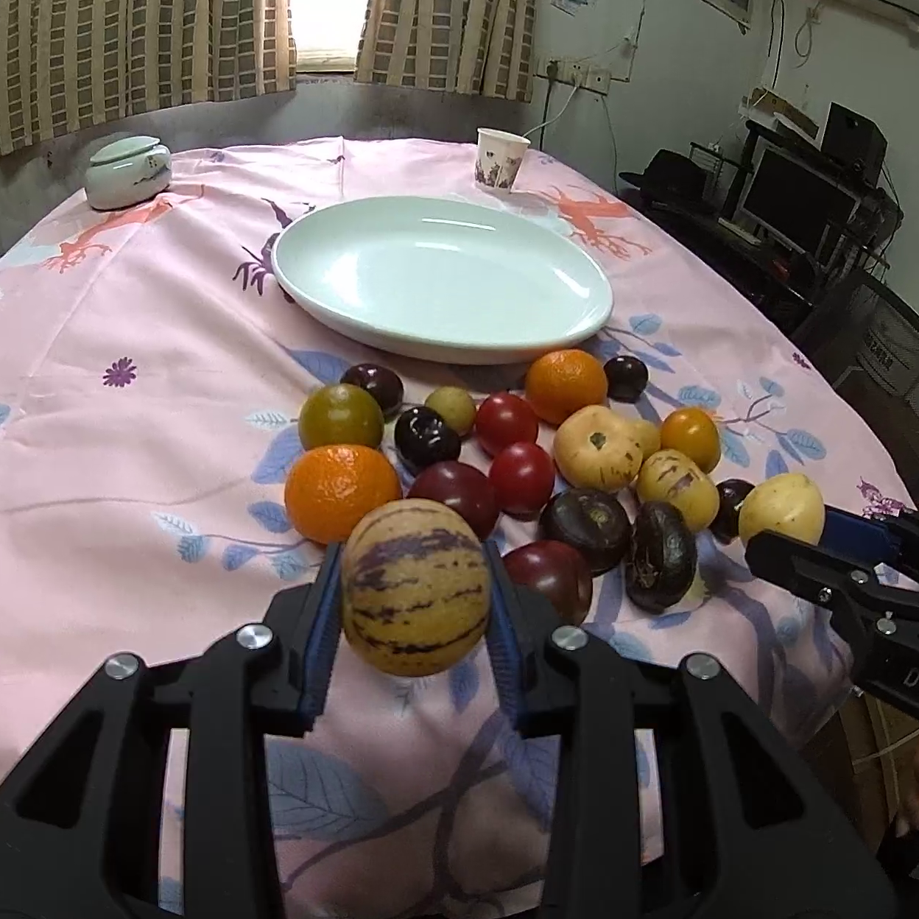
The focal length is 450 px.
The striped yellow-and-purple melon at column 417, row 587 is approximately 3 centimeters in width.
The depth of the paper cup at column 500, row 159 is 50 centimeters.
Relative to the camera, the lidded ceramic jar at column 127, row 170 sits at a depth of 44 centimeters.
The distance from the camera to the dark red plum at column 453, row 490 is 17 centimeters.
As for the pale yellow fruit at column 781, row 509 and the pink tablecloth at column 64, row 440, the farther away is the pink tablecloth.
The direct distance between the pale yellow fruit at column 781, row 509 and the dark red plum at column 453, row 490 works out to 13 centimeters.
